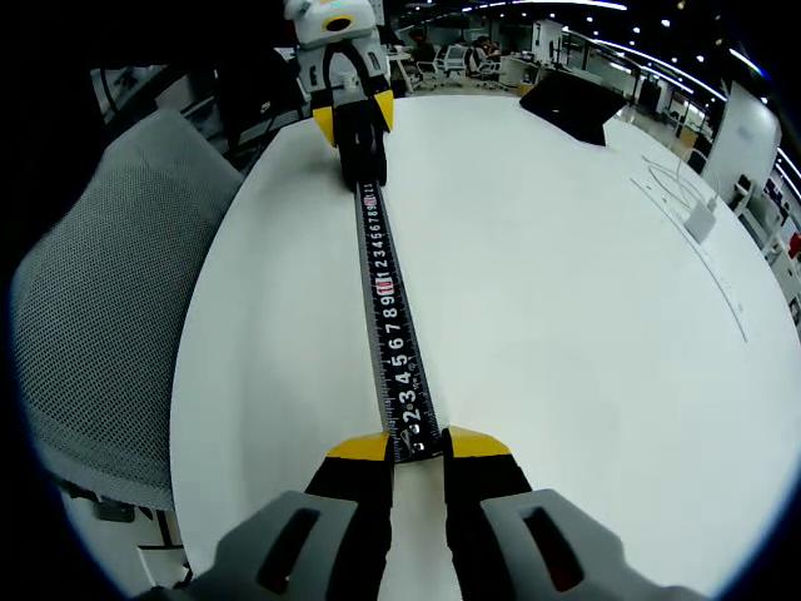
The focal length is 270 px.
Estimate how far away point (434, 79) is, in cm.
329.6
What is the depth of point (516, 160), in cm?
27.6
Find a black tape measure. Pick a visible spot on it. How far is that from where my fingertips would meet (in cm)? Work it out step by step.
Where the fingertips would meet: pixel (418, 428), depth ~ 12.5 cm
Black tape measure: pixel (407, 410), depth ~ 12.4 cm
Forward = object depth - fingertip depth = 12.4 - 12.5 = -0.1 cm
Right of the fingertips ~ -0.6 cm
Down from the fingertips ~ -1.1 cm
Total distance = sqrt(forward**2 + right**2 + down**2) = sqrt((-0.1)**2 + (-0.6)**2 + (-1.1)**2) = 1.3 cm
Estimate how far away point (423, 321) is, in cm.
16.3
